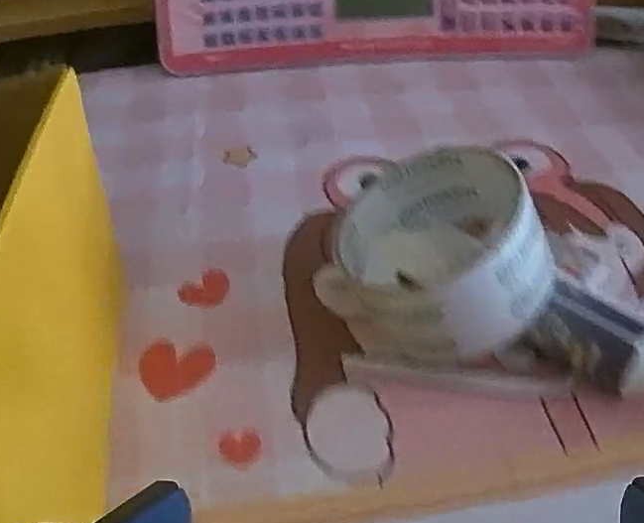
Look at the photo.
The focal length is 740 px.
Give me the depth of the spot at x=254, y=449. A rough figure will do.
Roughly 11 inches
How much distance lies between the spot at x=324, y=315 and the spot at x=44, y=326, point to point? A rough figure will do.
Roughly 6 inches
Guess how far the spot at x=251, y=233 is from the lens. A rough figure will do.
Roughly 15 inches
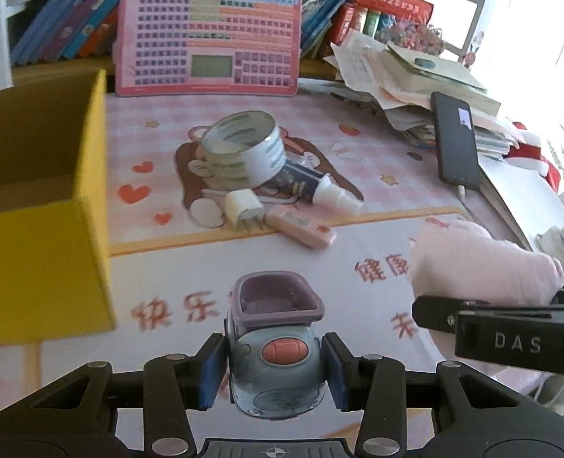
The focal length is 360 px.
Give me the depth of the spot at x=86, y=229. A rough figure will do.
Roughly 7 inches
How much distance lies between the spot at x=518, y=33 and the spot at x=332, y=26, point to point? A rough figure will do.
Roughly 38 inches
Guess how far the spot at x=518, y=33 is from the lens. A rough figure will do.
Roughly 40 inches
